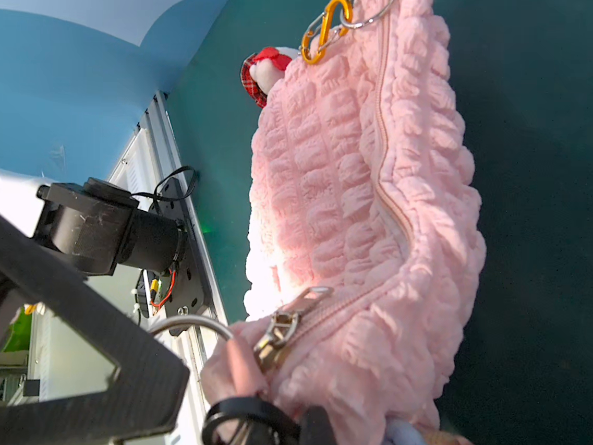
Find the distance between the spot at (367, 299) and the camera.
I'd say 11.0 cm.

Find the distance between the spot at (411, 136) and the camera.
It's about 16.9 cm away.

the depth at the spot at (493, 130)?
Roughly 23.0 cm from the viewpoint.

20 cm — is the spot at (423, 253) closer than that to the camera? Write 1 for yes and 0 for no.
1

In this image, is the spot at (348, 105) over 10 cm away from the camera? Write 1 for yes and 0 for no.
1

